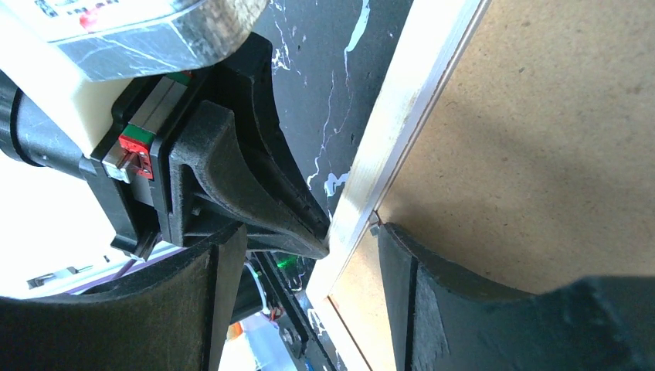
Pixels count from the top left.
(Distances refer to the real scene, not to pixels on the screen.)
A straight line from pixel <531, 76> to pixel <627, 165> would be 29 mm long.
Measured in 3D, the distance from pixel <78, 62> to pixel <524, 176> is 108 mm.
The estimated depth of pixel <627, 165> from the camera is 73 mm.
